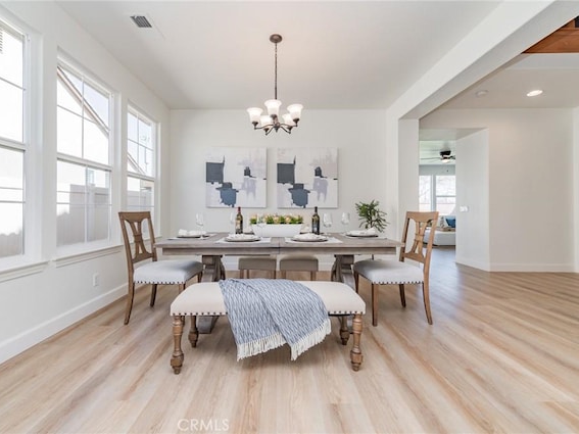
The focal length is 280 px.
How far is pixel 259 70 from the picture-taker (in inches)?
127

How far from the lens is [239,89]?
147 inches

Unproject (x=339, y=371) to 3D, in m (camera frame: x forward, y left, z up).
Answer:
(1.69, -0.30, -0.92)

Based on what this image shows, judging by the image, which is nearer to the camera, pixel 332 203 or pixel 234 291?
pixel 234 291

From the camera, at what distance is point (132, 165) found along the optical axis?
3512mm

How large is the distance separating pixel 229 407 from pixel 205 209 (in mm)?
3547

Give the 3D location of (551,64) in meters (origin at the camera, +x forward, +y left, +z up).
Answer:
(3.19, -2.85, 1.66)

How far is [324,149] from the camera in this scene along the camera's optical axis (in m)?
4.57

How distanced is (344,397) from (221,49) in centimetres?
310

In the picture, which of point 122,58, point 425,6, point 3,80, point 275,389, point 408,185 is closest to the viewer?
point 275,389

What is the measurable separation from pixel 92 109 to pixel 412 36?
3.20 metres

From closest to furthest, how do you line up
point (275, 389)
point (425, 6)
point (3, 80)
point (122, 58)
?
point (275, 389) < point (3, 80) < point (425, 6) < point (122, 58)

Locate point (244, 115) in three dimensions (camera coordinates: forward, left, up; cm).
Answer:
(450, 74, 164)

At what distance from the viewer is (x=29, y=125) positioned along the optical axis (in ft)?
6.46

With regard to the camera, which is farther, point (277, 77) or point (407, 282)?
point (277, 77)

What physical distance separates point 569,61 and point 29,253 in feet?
17.8

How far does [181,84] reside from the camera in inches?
141

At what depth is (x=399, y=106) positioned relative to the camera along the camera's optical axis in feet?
13.7

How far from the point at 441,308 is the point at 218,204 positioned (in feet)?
11.0

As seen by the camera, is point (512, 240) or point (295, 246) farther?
point (512, 240)

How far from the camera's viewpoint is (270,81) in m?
3.47

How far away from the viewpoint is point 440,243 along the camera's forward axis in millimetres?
7839

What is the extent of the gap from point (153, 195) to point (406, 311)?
3.67 m
